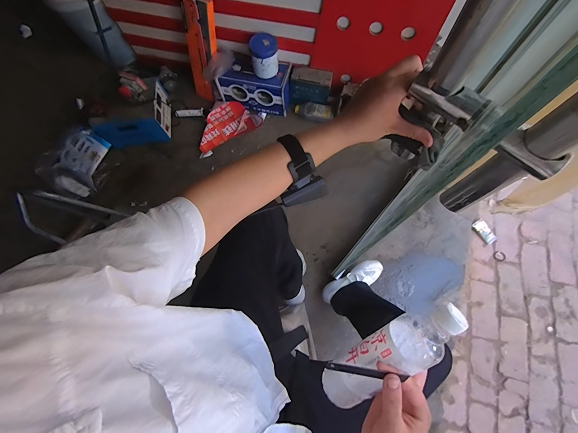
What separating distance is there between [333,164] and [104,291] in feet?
3.890

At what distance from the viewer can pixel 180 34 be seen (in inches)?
52.58

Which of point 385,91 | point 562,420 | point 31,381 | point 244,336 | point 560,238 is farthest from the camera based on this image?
point 560,238

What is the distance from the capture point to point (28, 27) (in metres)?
1.638

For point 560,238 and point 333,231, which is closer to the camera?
point 333,231

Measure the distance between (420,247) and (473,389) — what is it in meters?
0.625

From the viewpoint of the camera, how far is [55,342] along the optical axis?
6.86 inches

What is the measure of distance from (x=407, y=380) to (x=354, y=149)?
1.113 meters

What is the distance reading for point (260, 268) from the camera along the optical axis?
0.658 meters

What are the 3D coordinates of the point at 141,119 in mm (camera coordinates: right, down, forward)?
(-635, -419, 1180)

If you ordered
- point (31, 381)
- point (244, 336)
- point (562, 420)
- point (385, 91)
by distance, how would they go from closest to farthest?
1. point (31, 381)
2. point (385, 91)
3. point (244, 336)
4. point (562, 420)

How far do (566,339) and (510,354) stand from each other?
28.8 cm

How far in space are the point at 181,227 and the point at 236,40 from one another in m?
1.201

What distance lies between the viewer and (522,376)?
3.823ft

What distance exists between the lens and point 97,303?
199mm

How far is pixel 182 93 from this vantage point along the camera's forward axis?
1412 millimetres

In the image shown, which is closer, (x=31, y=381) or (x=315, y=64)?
(x=31, y=381)

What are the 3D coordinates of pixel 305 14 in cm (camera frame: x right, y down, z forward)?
(6.3, -77.5, 105.3)

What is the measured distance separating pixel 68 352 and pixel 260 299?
47.8 centimetres

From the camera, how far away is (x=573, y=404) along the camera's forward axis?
3.761 feet

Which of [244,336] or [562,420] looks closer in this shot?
[244,336]

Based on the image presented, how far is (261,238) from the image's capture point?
67.0 cm

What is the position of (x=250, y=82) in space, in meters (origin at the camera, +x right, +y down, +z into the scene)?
(-0.173, -0.608, 1.245)
